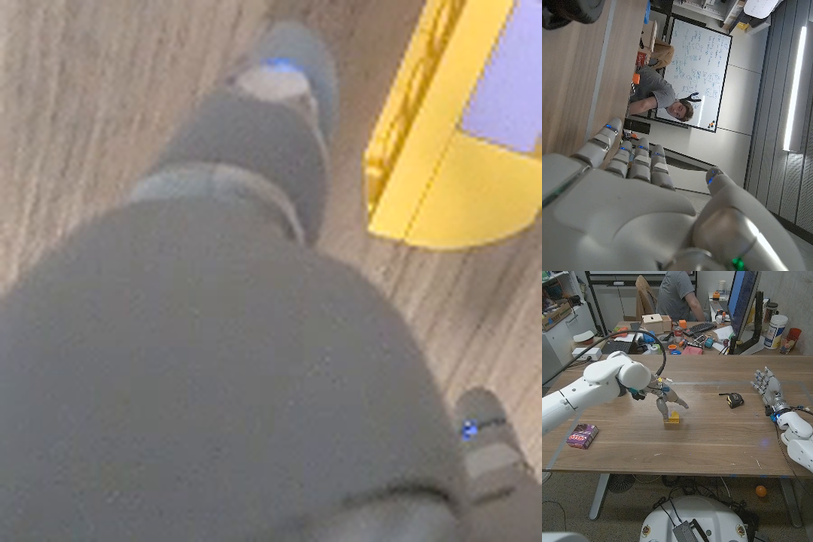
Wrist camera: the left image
Need depth of the legos at (475,103) from the camera.
(1) 12.5 cm
(2) 17.5 cm
-> 2
Find the depth of the surface at (532,413).
(1) 27.7 cm
(2) 12.7 cm
(3) 132.1 cm
(4) 60.5 cm
-> 1
Between the legos at (475,103) and the surface at (446,149), how far is it in cm?
-> 1.3 cm.
What's the distance to the surface at (374,91) from the camera position?
(1) 38.6 cm
(2) 20.9 cm
-> 2
Please compute the straight-line distance between the surface at (103,189) and the surface at (514,334).
(1) 7.5 cm
(2) 4.2 cm
(3) 23.7 cm
(4) 13.3 cm
-> 4
i need the depth for the surface at (514,334)
(1) 25.5 cm
(2) 49.8 cm
(3) 13.1 cm
(4) 6.7 cm
-> 1
Answer this for the image: the surface at (103,189) closer to the camera than the surface at (392,193)?
(1) No
(2) Yes
-> 1
Tell me how far into the scene the surface at (446,149) sits, measured from the camera.
(1) 9.9 cm
(2) 34.0 cm
(3) 18.3 cm
(4) 5.3 cm
-> 3
